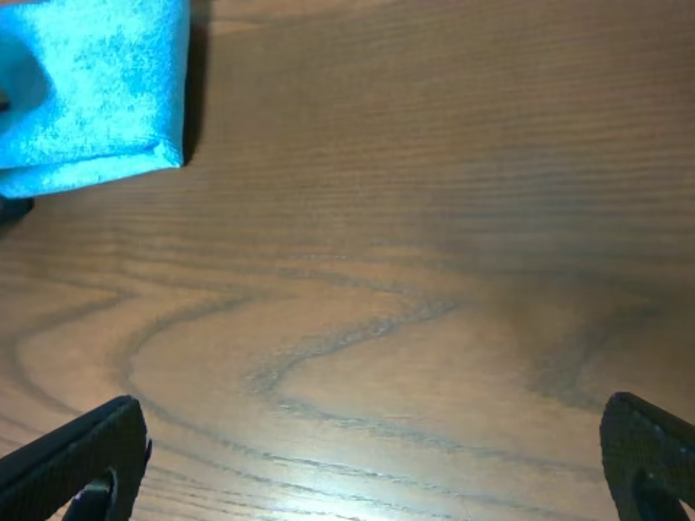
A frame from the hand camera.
Q: Give me the range from the camera to the spot at pixel column 449, row 440. Give it in inches.
A: I'd estimate 8.0 in.
Q: How far is the spot at pixel column 313, row 450 located from the spot at pixel column 129, row 87, in inches?
A: The distance is about 9.1 in.
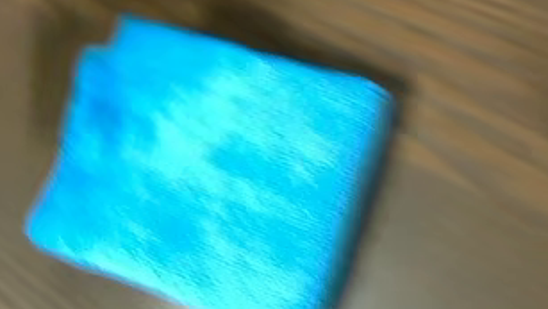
Q: Give me the range from the camera to the spot at pixel column 225, row 218. Give it in inches.
A: I'd estimate 10.1 in.
Q: How far is the spot at pixel column 352, row 293 located from the spot at pixel column 109, row 50, in inches?
A: The distance is about 6.6 in.
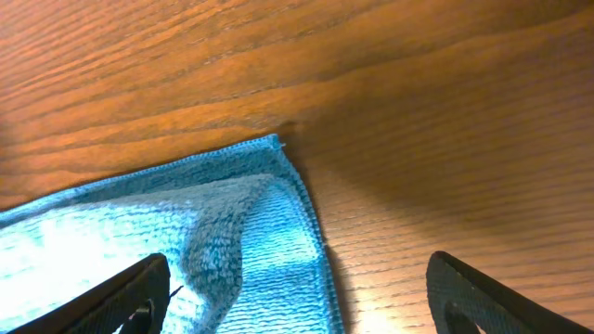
Q: Give me the range from the camera to the spot at pixel column 225, row 86. Give it in inches.
A: I'd estimate 6.6 in.
Q: How far is the spot at pixel column 276, row 283 located from the spot at pixel column 397, row 74, in inches?
A: The distance is about 4.7 in.
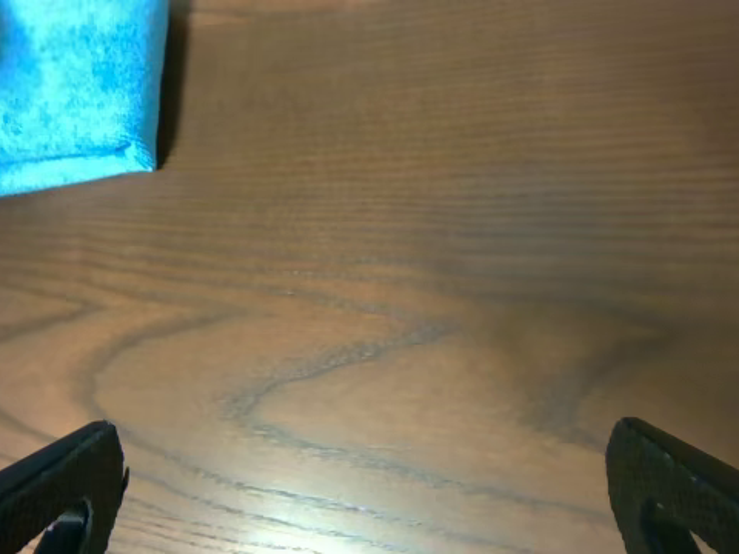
Q: Give me the range from the camera to the spot at pixel column 730, row 186. Give it in inches.
A: I'd estimate 7.9 in.
Q: How far is the spot at pixel column 570, row 42 located from the spot at pixel column 525, row 162, in inches?
A: The distance is about 2.5 in.
